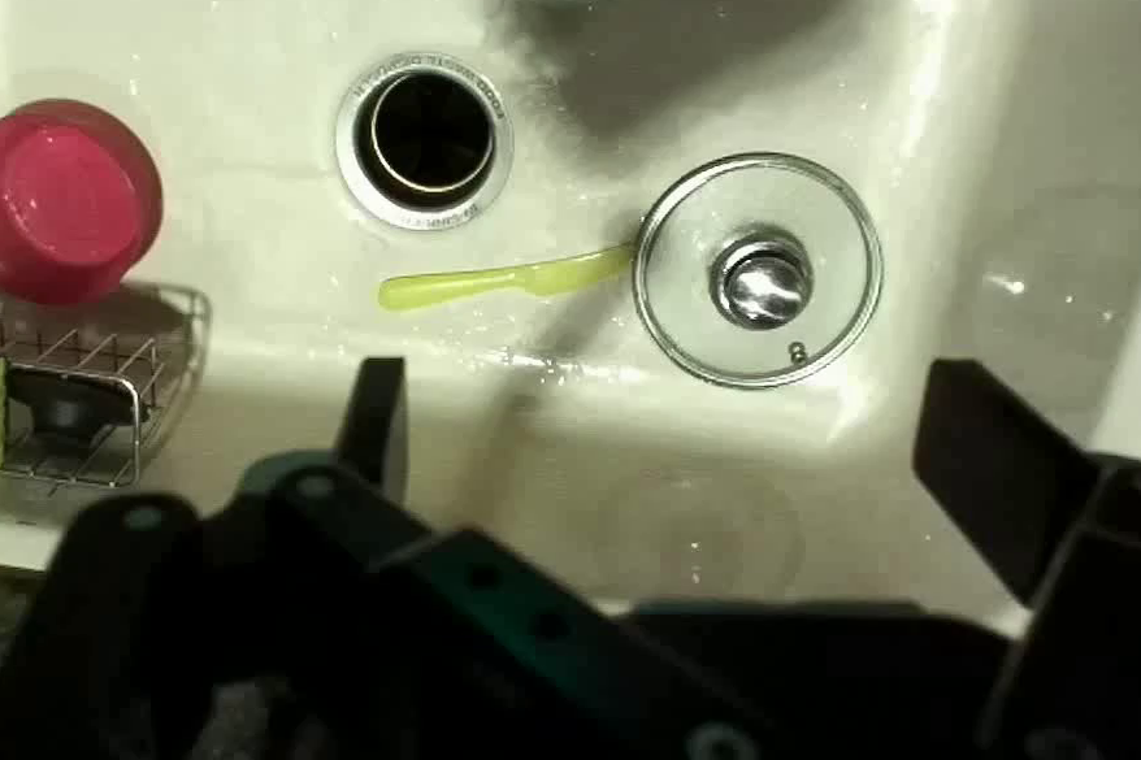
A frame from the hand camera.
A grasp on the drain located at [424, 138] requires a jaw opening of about 11.1 centimeters.
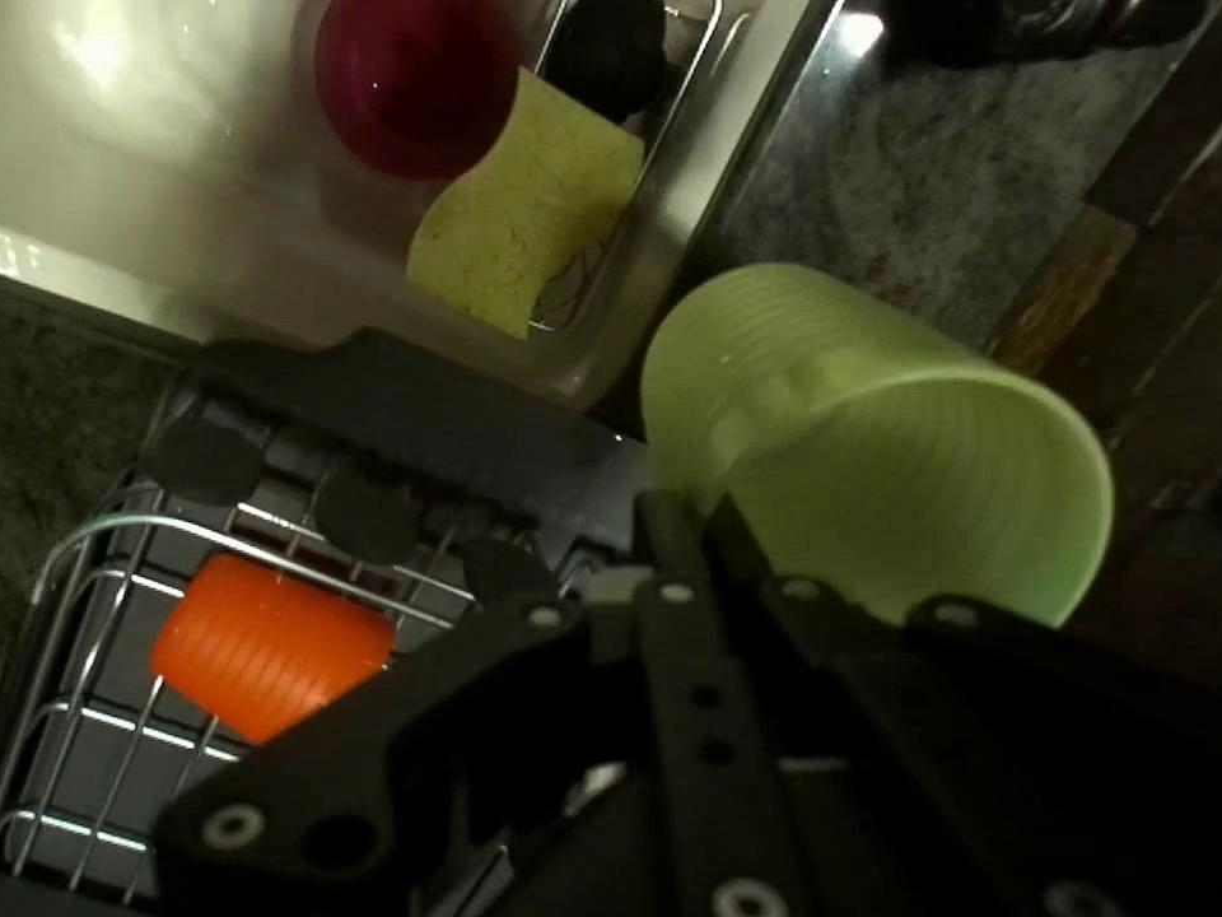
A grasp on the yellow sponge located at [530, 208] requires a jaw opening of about 6.7 centimeters.
